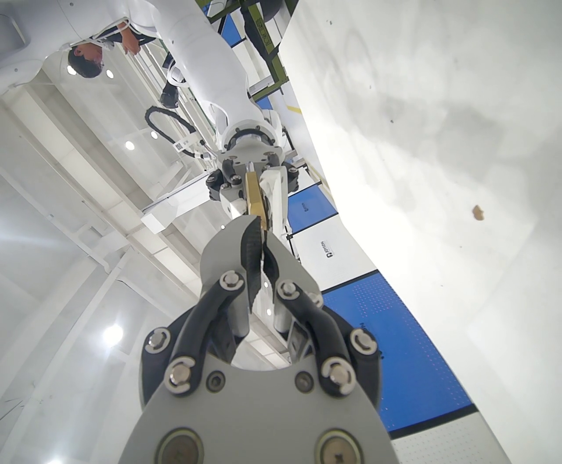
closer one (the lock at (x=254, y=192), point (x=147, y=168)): The lock at (x=254, y=192)
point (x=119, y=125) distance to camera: 419.8 cm
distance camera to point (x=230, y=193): 17.5 cm
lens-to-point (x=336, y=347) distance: 6.6 cm
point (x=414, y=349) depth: 178.6 cm
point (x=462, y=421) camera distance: 130.3 cm
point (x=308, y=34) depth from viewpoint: 31.3 cm
